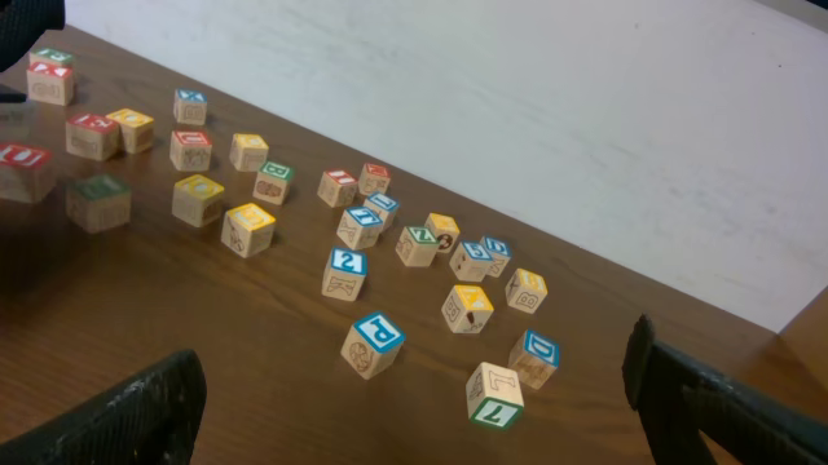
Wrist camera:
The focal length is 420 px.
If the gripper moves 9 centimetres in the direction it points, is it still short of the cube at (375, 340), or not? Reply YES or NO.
YES.
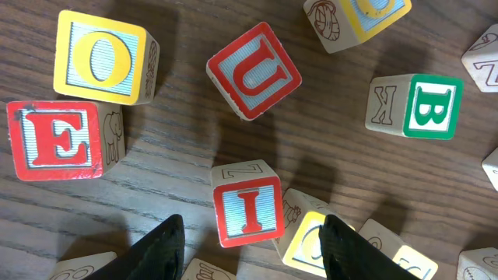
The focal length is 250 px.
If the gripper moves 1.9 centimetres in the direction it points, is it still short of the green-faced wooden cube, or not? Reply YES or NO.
YES.
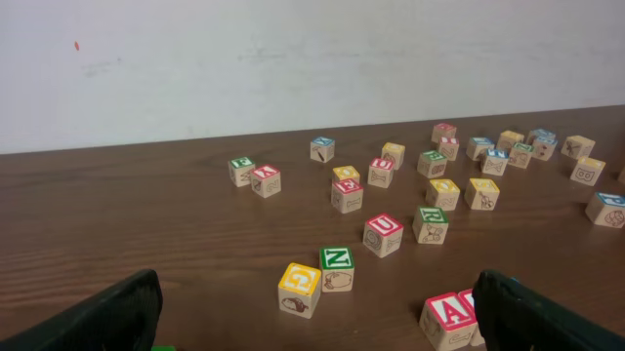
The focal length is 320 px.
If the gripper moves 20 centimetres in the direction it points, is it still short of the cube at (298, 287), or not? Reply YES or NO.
NO.
